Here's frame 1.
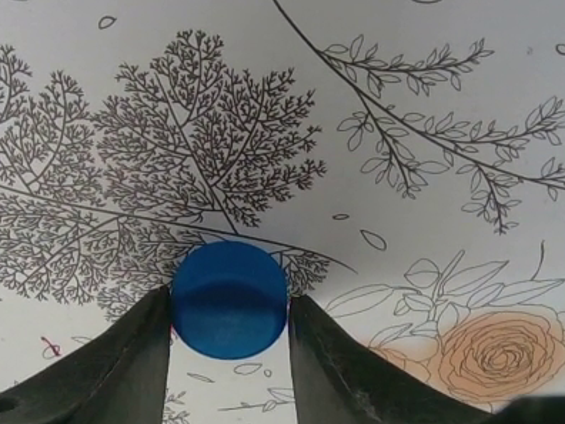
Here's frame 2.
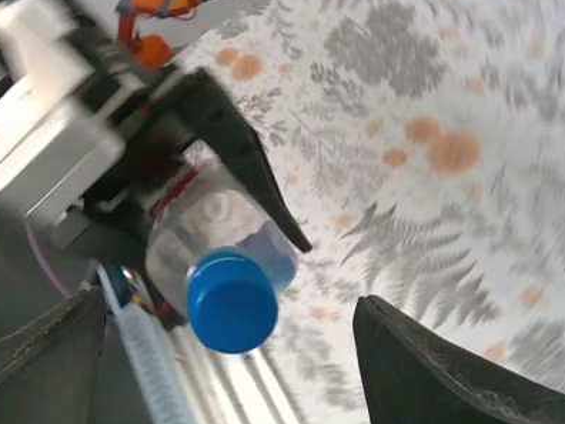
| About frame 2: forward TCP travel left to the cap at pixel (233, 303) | 1.9 cm |
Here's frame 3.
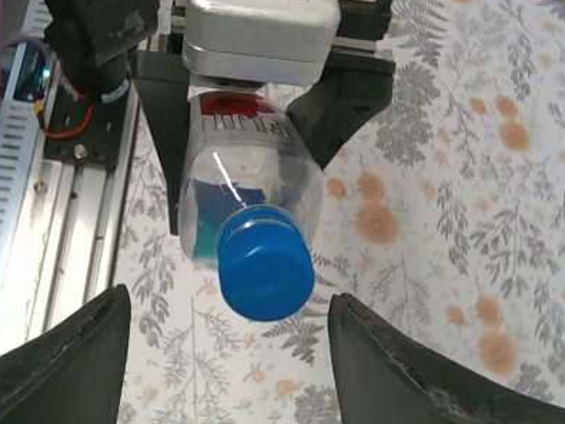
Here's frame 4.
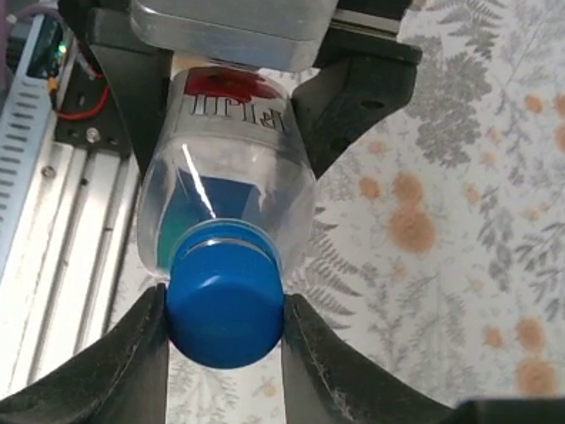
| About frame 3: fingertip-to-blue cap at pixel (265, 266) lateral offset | right by 1.1 cm |
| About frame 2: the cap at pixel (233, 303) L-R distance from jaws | right by 0.1 cm |
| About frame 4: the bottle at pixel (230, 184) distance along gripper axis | 4.2 cm |
